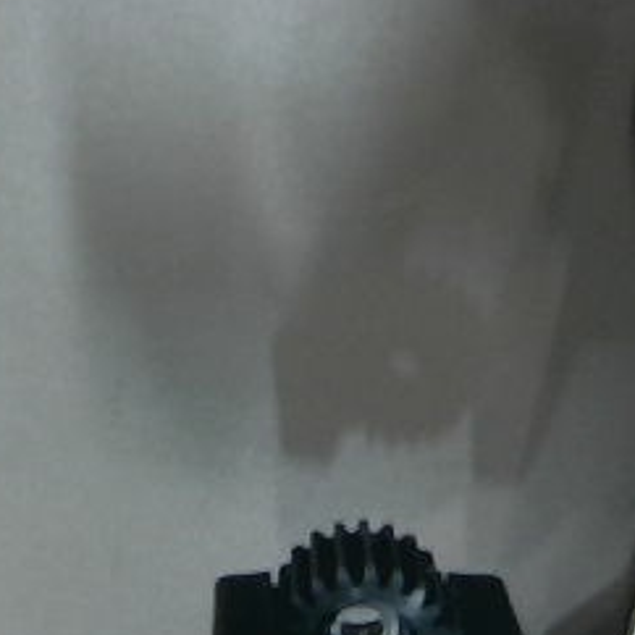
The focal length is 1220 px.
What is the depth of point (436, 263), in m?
0.166
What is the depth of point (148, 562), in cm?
18.7
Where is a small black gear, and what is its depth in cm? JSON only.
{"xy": [366, 615], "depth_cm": 14.4}
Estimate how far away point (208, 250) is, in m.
0.169
